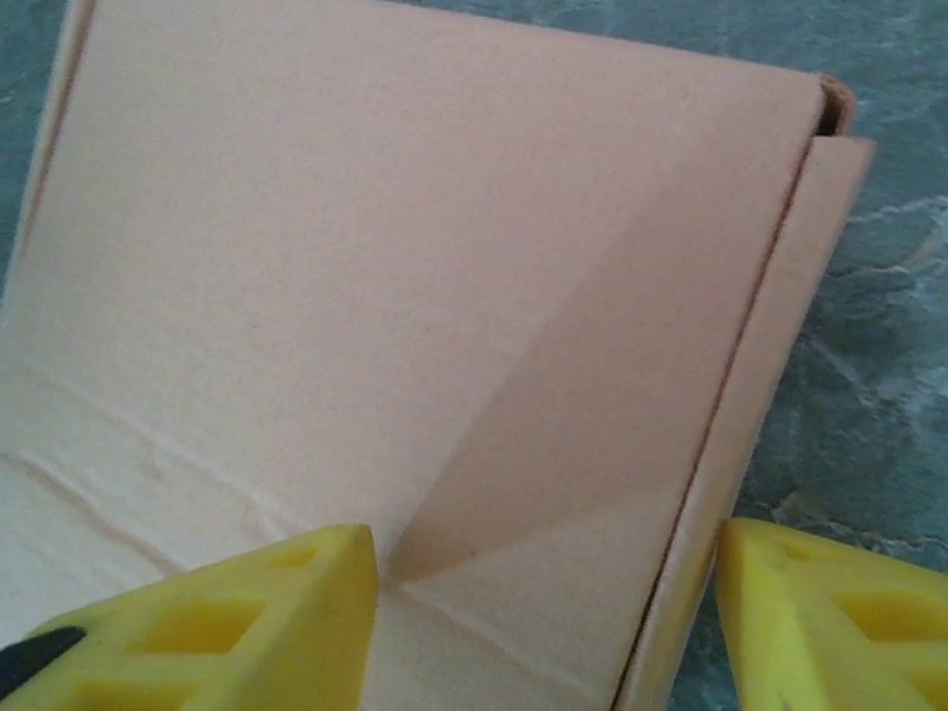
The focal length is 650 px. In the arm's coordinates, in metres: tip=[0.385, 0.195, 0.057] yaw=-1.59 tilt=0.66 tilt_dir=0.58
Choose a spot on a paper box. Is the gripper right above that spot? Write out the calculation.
Paper box: at (451, 281)
Where the gripper would land: (543, 550)
Gap right in the picture ≈ -0.012 m
Gap up in the picture ≈ 0.038 m
Picture right, in the arm's axes = (cos(yaw), sin(yaw)) = (cos(-1.59), sin(-1.59)) = (-0.019, -1.000)
Picture up, in the arm's axes = (-sin(yaw), cos(yaw)) = (1.000, -0.019)
Move = gap right · picture right + gap up · picture up = -0.012 · (-0.019, -1.000) + 0.038 · (1.000, -0.019) = (0.038, 0.011) m
New position = tip + move = (0.385, 0.195) + (0.038, 0.011) = (0.423, 0.206) m
Distance to move = √(0.038² + 0.011²) = 0.040 m
Lined up (within 0.02 m)? 0.040 ≥ 0.02, so no
